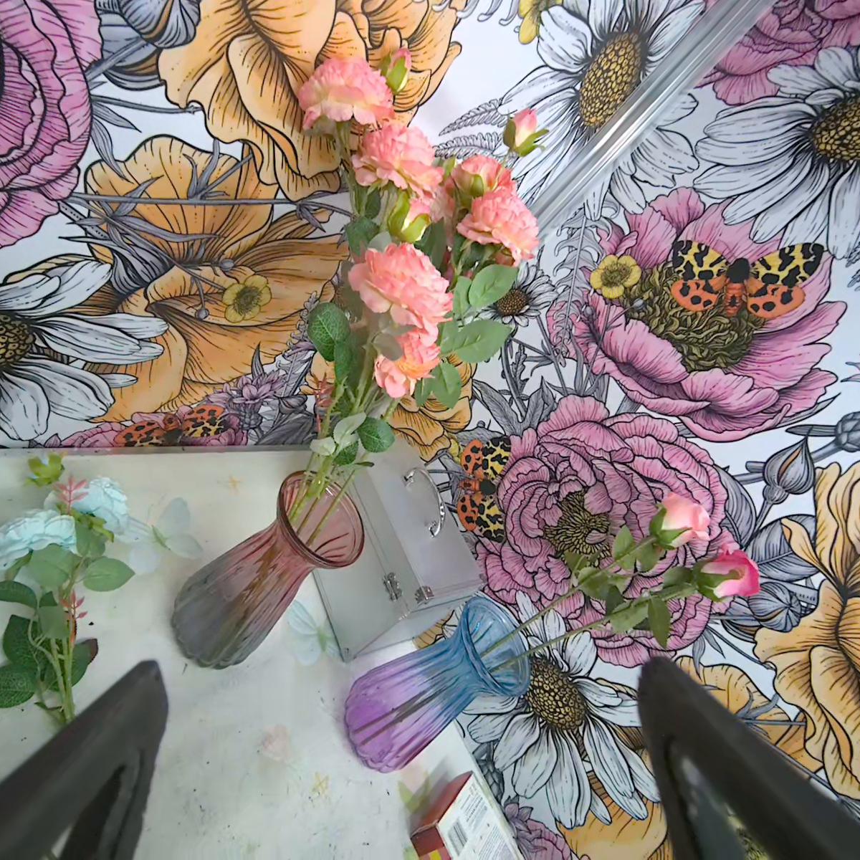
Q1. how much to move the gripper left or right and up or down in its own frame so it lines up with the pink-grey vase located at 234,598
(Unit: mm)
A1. 173 millimetres left, then 279 millimetres down.

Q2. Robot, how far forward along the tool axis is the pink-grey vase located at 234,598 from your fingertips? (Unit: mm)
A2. 289 millimetres.

